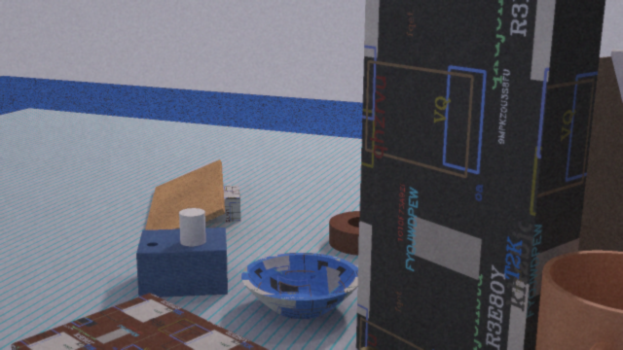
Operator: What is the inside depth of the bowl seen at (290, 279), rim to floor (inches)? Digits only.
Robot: 0.8
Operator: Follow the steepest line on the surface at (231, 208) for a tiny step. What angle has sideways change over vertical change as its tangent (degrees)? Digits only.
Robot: 0
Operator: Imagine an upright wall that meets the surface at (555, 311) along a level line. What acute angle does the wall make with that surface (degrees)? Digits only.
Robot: 0
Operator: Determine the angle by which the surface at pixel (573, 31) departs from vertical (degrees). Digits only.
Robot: 0
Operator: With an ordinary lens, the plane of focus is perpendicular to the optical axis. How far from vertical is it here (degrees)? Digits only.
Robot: 16
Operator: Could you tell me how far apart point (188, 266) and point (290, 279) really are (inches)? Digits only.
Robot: 3.0
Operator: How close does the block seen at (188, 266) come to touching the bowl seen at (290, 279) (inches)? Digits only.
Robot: 0.6
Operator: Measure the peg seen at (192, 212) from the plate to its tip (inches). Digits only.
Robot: 0.9
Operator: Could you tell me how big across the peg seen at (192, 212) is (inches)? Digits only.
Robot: 0.7
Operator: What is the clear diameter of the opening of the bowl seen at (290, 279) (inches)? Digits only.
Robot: 3.0
